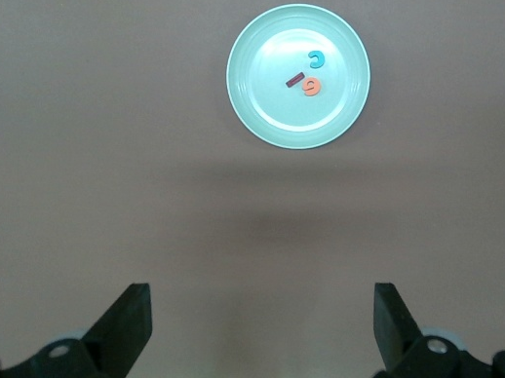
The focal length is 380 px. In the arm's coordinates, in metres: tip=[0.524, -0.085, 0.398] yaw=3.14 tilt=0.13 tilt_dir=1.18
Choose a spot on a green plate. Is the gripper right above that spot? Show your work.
Green plate: at (290, 119)
Where the gripper would land: (293, 136)
Offset right in the picture ≈ -0.005 m
Offset up in the picture ≈ 0.023 m
Picture right, in the arm's axes = (cos(yaw), sin(yaw)) = (cos(3.14), sin(3.14)) = (-1.000, 0.002)
Picture up, in the arm's axes = (-sin(yaw), cos(yaw)) = (-0.002, -1.000)
Move = offset right × picture right + offset up × picture up = -0.005 × (-1.000, 0.002) + 0.023 × (-0.002, -1.000) = (0.005, -0.023) m
Goal = tip + move = (0.524, -0.085) + (0.005, -0.023) = (0.529, -0.108) m
Length of the move = √(0.005² + (-0.023)²) = 0.024 m
Lined up (within 0.02 m)? 0.024 ≥ 0.02, so no
